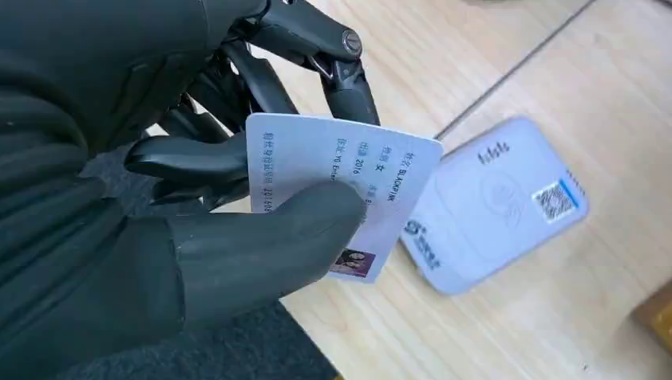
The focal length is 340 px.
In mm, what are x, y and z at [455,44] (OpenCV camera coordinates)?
(97, -118, 274)

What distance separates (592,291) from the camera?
239mm

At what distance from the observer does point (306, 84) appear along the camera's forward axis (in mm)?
280

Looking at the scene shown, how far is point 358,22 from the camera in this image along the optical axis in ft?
0.932

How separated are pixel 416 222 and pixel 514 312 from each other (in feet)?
0.327

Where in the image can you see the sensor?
[496, 205]

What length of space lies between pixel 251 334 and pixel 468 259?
692mm

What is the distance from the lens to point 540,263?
0.803 ft

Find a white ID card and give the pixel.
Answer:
[336, 166]

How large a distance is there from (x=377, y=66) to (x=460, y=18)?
0.079 metres

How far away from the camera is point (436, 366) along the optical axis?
0.236 m

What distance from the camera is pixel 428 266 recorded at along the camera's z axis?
22.8 centimetres

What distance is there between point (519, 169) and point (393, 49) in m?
0.137

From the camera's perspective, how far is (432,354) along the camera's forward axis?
238 mm

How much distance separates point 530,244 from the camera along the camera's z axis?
220mm

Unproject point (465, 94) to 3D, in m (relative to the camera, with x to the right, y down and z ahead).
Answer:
(0.102, -0.075, 0.267)
